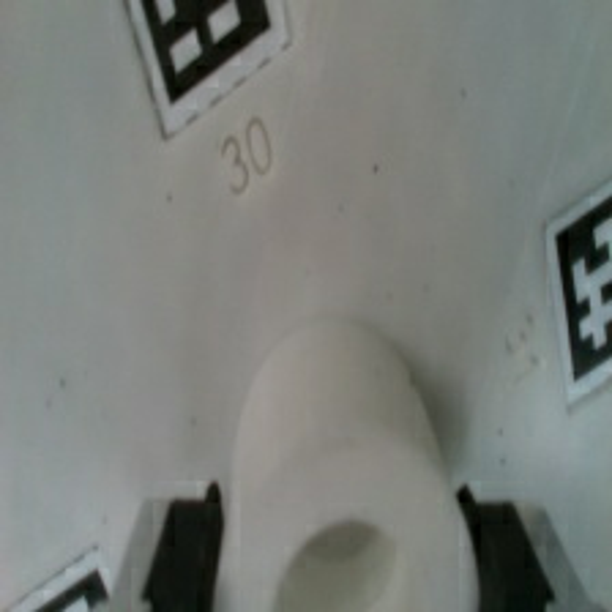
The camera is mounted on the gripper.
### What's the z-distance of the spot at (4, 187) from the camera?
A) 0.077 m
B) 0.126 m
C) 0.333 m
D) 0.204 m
A

